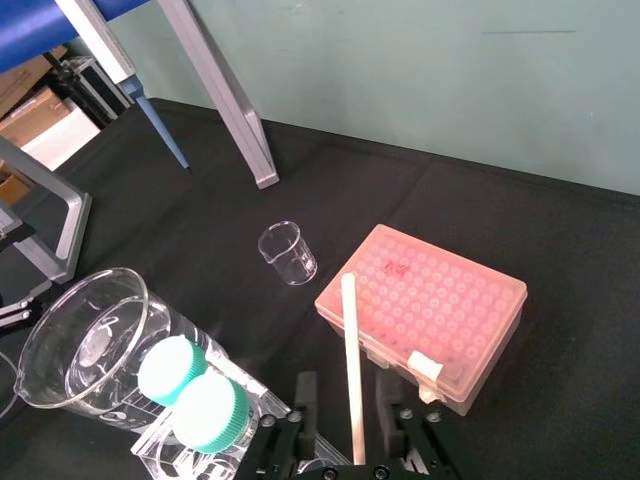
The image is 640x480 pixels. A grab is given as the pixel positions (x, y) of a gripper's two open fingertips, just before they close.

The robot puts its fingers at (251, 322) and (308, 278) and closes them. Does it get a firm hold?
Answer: No

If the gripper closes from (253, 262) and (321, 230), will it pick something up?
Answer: Yes

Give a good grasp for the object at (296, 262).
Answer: [[264, 277], [319, 240]]

